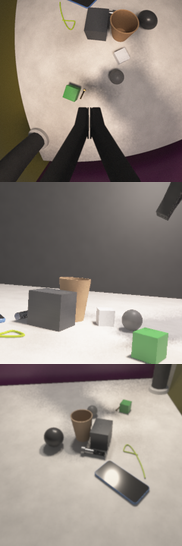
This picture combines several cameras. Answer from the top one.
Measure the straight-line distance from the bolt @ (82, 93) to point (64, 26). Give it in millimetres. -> 239 mm.
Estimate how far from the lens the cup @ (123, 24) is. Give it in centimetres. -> 28.4 cm.
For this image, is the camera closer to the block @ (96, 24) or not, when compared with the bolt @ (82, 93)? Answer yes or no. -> Yes.
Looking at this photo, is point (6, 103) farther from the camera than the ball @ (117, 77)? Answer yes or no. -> Yes.
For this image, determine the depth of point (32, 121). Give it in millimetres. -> 382 mm.
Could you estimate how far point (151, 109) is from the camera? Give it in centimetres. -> 33.0 cm.
